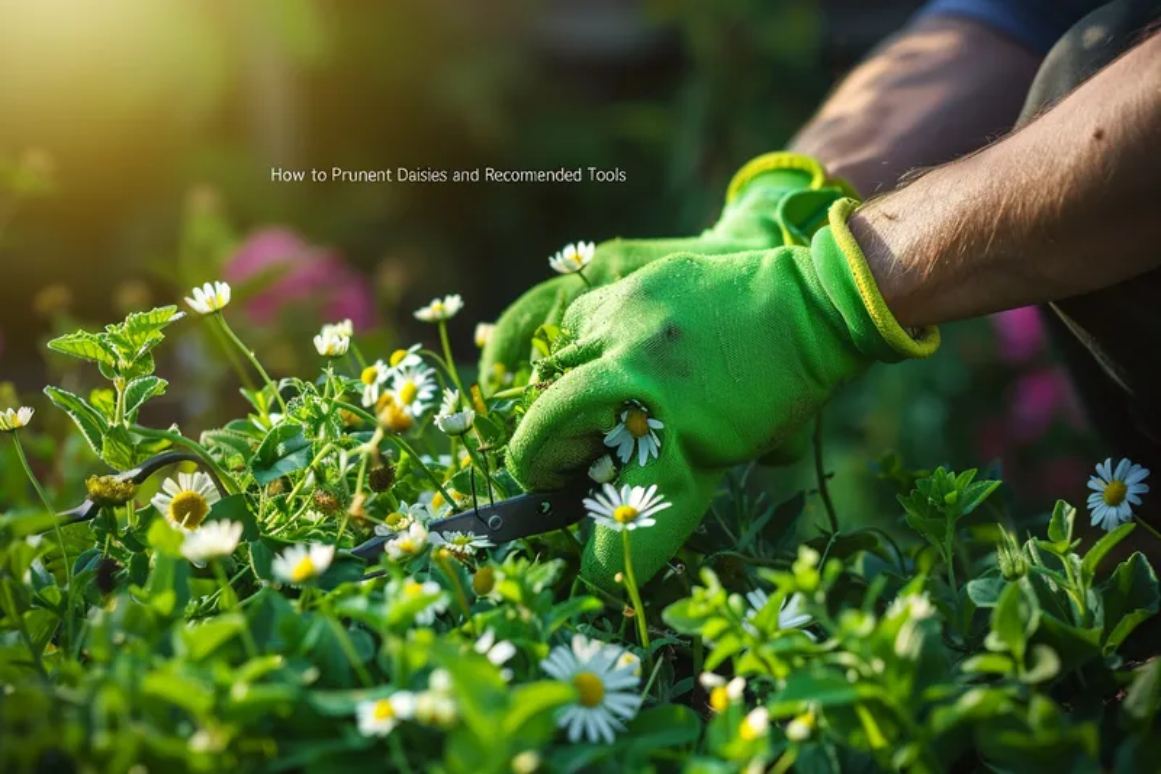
Tell me the distance from the viewpoint to the green gardening glove located at (703, 376).
[A] 31 cm [B] 16 cm [C] 60 cm
[C]
Compared with the daisy flower located at (594, 690), is the plant stem located at (45, 504) closer to the camera?
[A] No [B] Yes
[A]
How far off is the pruning shears from whoever took this picture?
[A] 81 cm [B] 57 cm
[B]
Depth estimate for pixel (986, 279), please.
[A] 27 cm [B] 59 cm
[B]
Answer this for the image: pixel (1150, 404) closer to the camera than pixel (1112, 217)?
[A] No [B] Yes
[A]
